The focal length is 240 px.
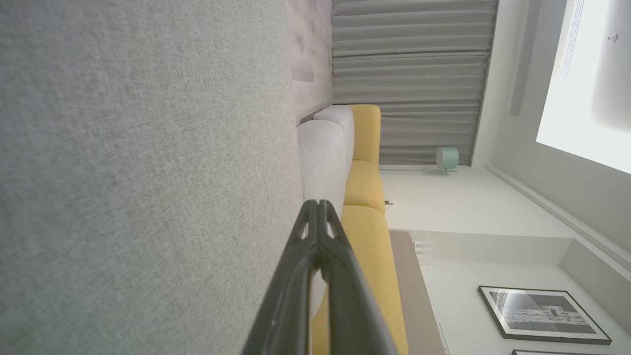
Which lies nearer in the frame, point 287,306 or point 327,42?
point 287,306

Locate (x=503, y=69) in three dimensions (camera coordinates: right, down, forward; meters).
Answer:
(2.382, -1.525, 2.979)

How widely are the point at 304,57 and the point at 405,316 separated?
188.8cm

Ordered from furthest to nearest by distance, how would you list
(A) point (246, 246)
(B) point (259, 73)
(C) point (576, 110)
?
(C) point (576, 110)
(B) point (259, 73)
(A) point (246, 246)

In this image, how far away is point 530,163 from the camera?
2.657m

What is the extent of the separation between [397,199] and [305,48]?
170.2 cm

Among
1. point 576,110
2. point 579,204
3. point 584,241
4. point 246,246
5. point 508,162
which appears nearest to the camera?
point 246,246

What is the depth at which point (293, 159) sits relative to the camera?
0.364 m

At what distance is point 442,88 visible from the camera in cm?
322.7

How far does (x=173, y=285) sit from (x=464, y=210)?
2666 mm

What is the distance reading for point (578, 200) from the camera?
6.642 ft

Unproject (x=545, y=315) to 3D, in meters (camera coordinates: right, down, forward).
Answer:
(1.456, 0.803, 1.453)

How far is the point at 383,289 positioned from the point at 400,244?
90.0 cm

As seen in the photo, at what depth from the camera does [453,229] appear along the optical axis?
6.600 feet

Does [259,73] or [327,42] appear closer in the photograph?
[259,73]

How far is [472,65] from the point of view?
121.12 inches

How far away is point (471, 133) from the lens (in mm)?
3376

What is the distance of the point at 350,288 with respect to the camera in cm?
6.5

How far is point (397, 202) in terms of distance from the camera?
2.522m

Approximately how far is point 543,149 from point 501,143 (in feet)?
2.508

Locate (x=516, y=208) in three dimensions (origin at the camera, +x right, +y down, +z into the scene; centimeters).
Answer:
(195.3, 18.8, 230.2)

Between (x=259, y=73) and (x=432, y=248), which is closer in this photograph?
(x=259, y=73)

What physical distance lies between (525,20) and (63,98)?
4235mm
